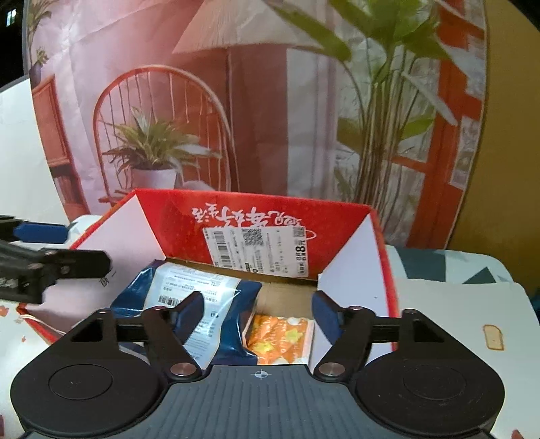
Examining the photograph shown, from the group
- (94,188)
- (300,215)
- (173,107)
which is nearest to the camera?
(300,215)

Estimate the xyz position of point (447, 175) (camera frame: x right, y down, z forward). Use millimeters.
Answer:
(383, -126, 397)

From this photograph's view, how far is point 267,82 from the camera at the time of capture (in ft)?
1.318

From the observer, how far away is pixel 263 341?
24.3 centimetres

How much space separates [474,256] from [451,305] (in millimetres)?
177

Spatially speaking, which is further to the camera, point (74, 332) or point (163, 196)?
point (163, 196)

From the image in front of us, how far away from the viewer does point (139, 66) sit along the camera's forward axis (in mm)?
416

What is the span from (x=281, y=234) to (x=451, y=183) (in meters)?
0.400

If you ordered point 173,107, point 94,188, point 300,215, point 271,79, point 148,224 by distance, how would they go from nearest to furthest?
point 300,215
point 148,224
point 271,79
point 173,107
point 94,188

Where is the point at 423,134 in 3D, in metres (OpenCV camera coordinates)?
(0.310, -0.194, 0.374)

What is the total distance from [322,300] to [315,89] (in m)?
0.411

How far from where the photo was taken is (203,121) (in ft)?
1.565

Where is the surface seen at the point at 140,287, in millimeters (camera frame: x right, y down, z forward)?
(-130, 55, 257)

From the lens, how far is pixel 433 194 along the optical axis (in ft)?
1.409

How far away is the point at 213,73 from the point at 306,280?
41.0 cm

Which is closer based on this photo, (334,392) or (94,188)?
(334,392)

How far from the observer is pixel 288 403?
46 millimetres

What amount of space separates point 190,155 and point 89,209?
0.475 meters

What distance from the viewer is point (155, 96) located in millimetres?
458

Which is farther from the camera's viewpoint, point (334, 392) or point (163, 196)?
point (163, 196)

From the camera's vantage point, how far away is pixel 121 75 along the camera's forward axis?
1.427ft

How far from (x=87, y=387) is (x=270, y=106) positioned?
1.588ft

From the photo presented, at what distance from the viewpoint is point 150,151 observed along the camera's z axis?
54.6 cm
